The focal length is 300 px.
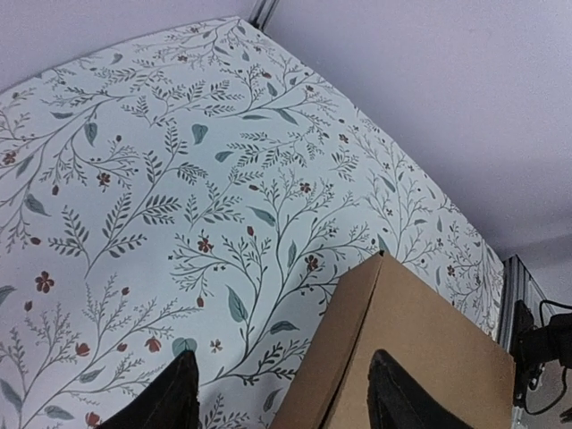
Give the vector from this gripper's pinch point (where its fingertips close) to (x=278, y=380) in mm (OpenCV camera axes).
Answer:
(-4, 89, 134)

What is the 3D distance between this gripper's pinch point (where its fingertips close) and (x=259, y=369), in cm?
15.6

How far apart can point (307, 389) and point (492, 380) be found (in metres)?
0.22

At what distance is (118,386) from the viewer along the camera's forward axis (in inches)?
6.85

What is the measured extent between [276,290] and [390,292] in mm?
100

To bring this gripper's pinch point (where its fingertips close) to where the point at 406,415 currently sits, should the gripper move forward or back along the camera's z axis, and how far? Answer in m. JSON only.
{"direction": "back", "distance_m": 0.032}

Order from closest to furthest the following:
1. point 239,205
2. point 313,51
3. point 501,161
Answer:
point 239,205, point 501,161, point 313,51

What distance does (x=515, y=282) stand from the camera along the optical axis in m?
0.47

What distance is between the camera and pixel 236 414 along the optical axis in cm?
19.9

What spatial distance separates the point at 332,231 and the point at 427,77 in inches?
13.22

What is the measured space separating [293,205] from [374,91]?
32.8cm

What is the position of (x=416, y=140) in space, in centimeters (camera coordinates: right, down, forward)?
(24.9, -12.9, 52.2)

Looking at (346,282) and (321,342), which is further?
(346,282)

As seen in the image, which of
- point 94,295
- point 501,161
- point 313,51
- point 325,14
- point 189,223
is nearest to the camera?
point 94,295

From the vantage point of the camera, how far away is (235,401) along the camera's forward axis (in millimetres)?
204

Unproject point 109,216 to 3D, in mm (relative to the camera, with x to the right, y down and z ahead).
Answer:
(-150, 6, 234)

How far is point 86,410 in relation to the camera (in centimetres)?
15.3

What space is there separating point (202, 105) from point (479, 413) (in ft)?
1.49

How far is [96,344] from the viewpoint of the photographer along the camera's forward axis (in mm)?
182

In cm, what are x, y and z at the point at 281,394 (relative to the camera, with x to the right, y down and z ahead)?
(-0.1, 15.3, 22.2)

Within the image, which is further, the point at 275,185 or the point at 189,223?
the point at 275,185

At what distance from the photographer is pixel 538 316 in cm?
45.9

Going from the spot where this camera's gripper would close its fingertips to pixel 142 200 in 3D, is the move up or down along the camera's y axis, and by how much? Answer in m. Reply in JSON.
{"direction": "up", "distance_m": 0.061}

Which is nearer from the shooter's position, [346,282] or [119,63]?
[346,282]

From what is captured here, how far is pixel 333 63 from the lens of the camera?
53.2cm

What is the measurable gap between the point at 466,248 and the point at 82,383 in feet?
1.73

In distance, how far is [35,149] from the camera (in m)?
0.23
